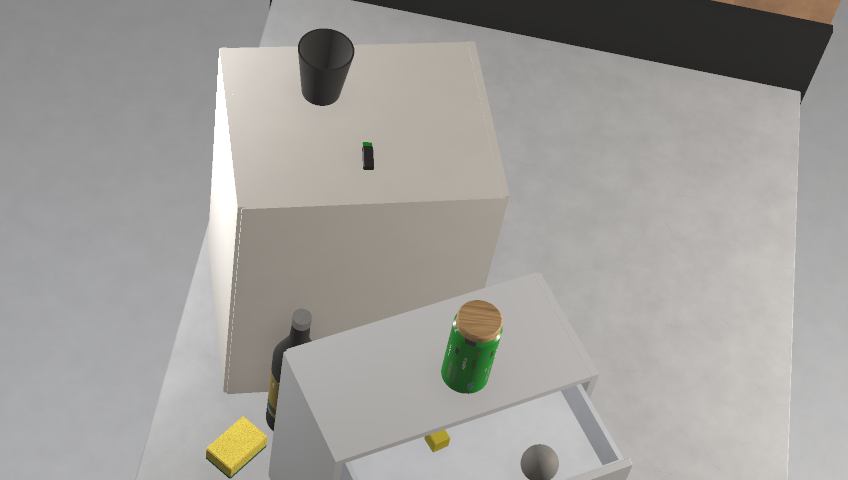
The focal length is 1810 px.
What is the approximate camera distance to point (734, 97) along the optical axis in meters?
3.602

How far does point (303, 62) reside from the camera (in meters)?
2.699

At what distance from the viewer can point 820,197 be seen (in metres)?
4.700

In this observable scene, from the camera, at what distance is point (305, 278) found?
110.39 inches

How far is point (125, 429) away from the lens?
403.1 cm

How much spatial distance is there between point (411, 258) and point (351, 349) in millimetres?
197

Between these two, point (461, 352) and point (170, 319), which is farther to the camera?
point (170, 319)

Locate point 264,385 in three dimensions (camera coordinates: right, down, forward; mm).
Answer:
(-267, 244, 3040)

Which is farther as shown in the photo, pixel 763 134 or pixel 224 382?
pixel 763 134

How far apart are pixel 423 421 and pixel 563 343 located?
0.263m

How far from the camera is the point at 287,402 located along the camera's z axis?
2726mm

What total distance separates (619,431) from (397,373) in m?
0.583

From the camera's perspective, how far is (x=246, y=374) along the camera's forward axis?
3.004 meters

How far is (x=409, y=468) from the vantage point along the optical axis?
2680 millimetres

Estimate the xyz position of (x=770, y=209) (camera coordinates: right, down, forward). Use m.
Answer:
(0.657, -0.058, 3.441)

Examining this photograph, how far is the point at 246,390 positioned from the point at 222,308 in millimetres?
157

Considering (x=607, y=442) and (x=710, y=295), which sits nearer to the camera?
(x=607, y=442)
